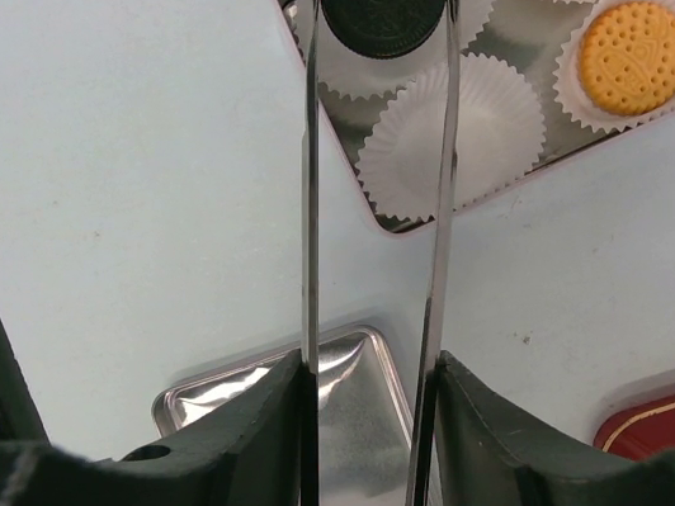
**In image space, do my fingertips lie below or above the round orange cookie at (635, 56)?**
below

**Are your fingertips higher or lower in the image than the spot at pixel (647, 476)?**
higher

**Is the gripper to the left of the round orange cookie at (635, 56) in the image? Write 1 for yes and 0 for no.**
1

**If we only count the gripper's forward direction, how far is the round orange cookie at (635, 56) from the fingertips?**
5.6 in

